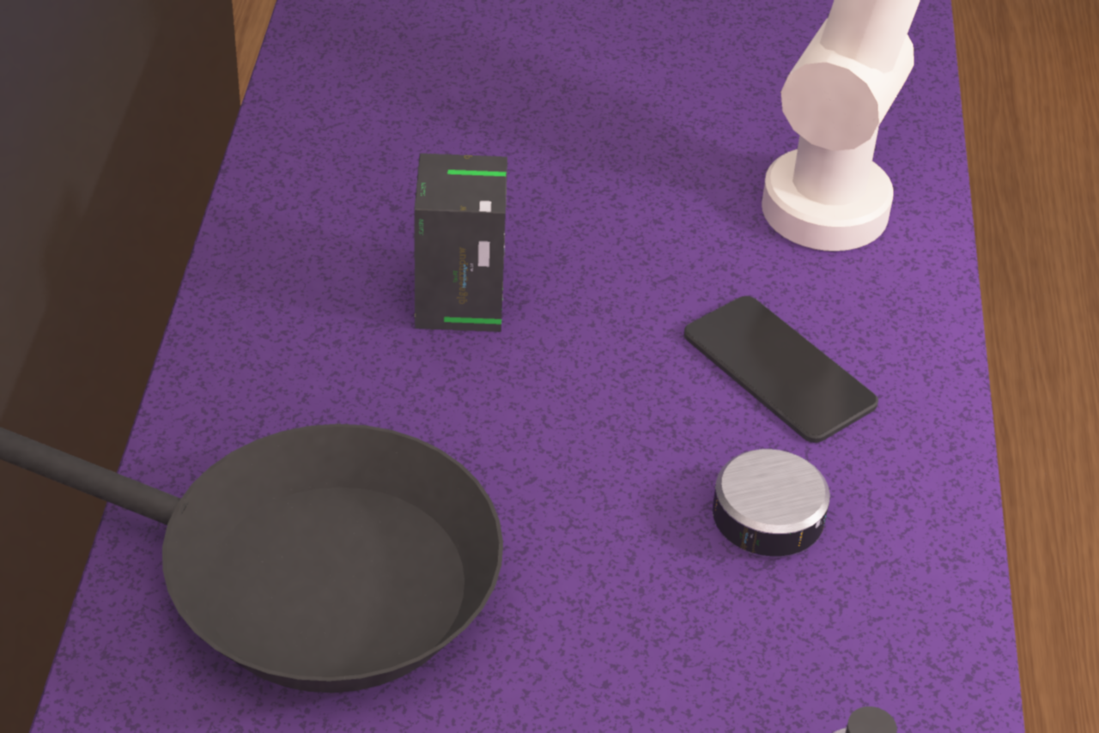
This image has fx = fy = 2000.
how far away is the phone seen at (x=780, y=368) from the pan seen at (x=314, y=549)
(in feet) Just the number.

1.4

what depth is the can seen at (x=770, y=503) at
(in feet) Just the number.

4.8

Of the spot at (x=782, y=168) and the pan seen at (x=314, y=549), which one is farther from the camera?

spot at (x=782, y=168)

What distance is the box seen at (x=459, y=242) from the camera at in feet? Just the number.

5.2

